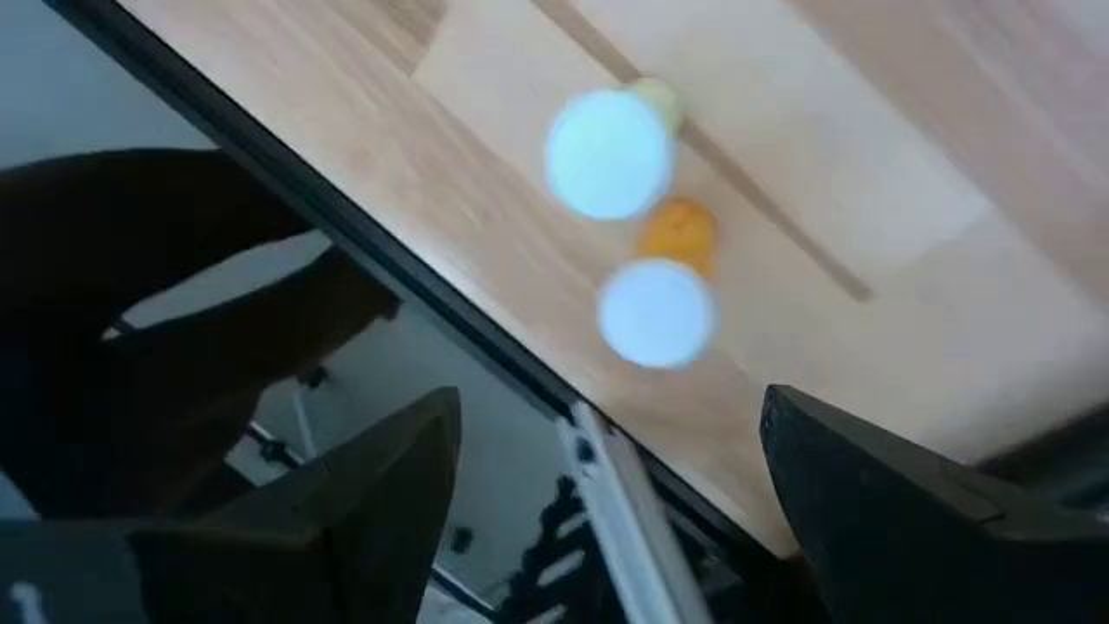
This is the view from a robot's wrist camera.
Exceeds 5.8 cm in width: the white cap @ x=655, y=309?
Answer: No
